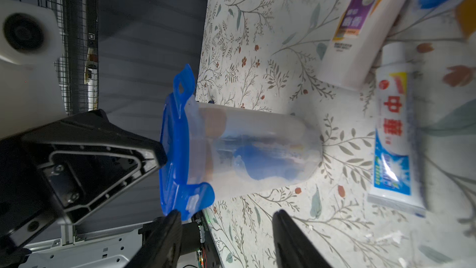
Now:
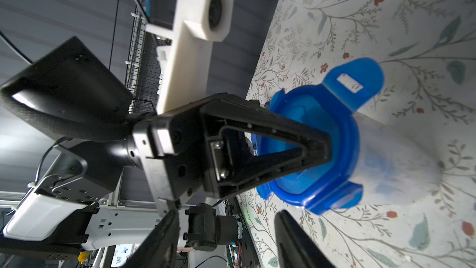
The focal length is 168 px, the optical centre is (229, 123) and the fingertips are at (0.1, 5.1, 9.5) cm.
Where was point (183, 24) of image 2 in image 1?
out of view
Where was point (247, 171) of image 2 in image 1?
[100, 189]
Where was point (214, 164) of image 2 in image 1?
[54, 191]
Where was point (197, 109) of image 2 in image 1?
[18, 139]
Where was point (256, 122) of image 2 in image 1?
[87, 143]
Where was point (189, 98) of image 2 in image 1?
[25, 126]
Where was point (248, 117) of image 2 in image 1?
[78, 139]
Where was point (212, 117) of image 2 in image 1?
[37, 144]
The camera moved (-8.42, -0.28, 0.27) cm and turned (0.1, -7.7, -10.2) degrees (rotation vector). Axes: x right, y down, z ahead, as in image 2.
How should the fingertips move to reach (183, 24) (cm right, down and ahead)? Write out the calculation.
Match in image 1: out of view, so can't triangulate
Depth by eye: about 10.1 cm
Right of the camera: about -2.7 cm
Down from the camera: about -5.5 cm
Offset = (right, down, depth) - fingertips = (-2.7, -5.5, 10.1) - (0.1, 5.1, 9.5) = (-2.8, -10.6, 0.6) cm
Is that point where the fingertips would close? no
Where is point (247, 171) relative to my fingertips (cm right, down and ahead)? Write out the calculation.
Match in image 1: (100, 189)
Lens distortion: small
Corrected for the turn = (100, 189) rotated by (-0.1, 7.7, 10.2) degrees = (124, 164)
Parallax in x = 124 - 247 = -123 px
Pixels from centre = 124 - 229 = -105 px
Depth = (focal length * move right - pixels from centre * move ahead) / parallax = (168 * (-8.42) - (-105) * 0.27) / (-123) = (-1414.56 - (-28.35)) / (-123) = -1386.21 / (-123) = 11.3 cm
Right of the camera: about 1.2 cm
Down from the camera: about 3.0 cm
Offset = (right, down, depth) - fingertips = (1.2, 3.0, 11.3) - (0.1, 5.1, 9.5) = (1.1, -2.1, 1.8) cm
Is that point where the fingertips would close? no
